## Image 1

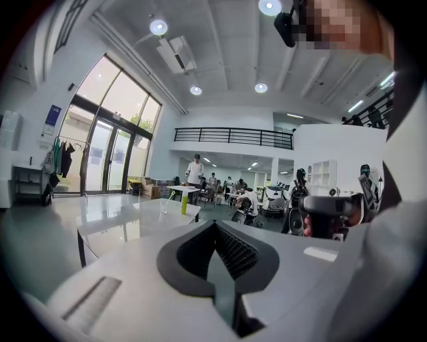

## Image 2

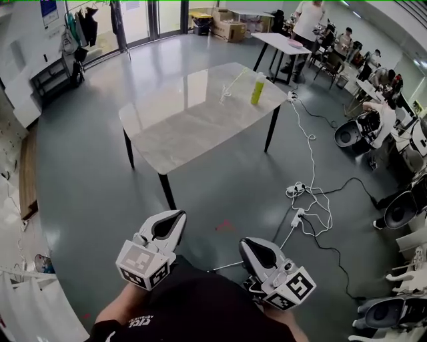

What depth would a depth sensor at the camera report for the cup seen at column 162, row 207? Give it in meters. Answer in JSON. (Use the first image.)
{"estimate_m": 1.00}
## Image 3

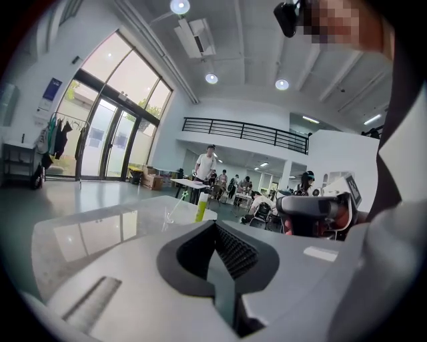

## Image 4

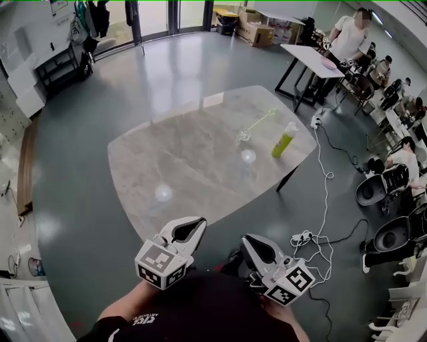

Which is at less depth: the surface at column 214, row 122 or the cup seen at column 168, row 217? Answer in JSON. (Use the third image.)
{"estimate": "cup seen at column 168, row 217"}
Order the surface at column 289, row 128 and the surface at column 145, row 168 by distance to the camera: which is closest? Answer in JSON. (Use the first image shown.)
{"estimate": "surface at column 145, row 168"}
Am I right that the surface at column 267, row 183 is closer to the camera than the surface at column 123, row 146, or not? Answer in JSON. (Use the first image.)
{"estimate": false}
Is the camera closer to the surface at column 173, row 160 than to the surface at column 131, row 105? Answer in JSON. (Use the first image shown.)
{"estimate": false}
